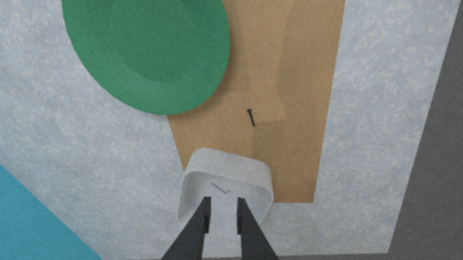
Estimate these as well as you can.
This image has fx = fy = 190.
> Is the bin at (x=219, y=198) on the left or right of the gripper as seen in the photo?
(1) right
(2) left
(2) left
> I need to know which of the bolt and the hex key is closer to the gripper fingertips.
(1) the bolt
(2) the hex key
(1) the bolt
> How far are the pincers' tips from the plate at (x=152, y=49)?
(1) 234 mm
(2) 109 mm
(1) 234 mm
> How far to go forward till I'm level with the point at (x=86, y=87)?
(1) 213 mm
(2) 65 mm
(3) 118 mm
(1) 213 mm
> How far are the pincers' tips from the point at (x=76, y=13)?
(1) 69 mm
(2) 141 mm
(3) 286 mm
(3) 286 mm
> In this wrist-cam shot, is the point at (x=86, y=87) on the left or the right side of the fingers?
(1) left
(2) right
(1) left
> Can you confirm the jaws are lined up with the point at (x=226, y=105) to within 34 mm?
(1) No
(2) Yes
(2) Yes
